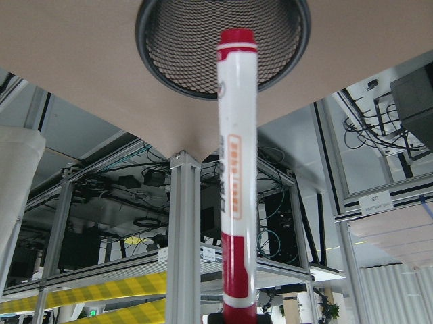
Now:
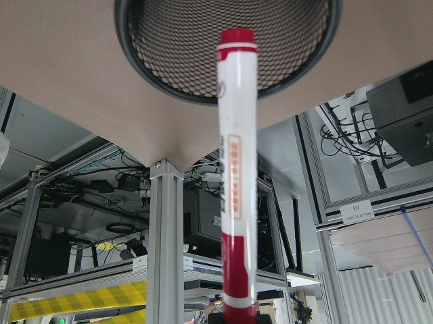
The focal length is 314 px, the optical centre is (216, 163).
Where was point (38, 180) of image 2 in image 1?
[70, 177]
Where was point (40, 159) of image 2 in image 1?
[72, 157]
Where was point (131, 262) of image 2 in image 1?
[157, 253]
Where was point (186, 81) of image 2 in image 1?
[194, 80]
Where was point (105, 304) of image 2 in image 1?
[133, 292]
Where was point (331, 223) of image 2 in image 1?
[350, 214]
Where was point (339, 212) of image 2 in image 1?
[357, 203]
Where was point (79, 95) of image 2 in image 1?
[108, 95]
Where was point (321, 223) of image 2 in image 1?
[339, 214]
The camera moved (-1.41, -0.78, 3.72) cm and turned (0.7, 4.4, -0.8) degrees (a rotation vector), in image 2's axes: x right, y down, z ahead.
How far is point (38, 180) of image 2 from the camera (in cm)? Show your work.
In image 1: (70, 177)
Lens distortion: small
Corrected for the turn = (70, 177) rotated by (-0.7, -4.4, 0.8) degrees = (39, 179)
Parallax in x = 39 - 38 = 1 px, too small to triangulate
Estimated depth ≈ 200.9 cm
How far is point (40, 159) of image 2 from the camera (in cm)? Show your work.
In image 1: (72, 157)
Lens distortion: small
Corrected for the turn = (72, 157) rotated by (-0.7, -4.4, 0.8) degrees = (42, 158)
Parallax in x = 42 - 40 = 2 px, too small to triangulate
Estimated depth ≈ 192.6 cm
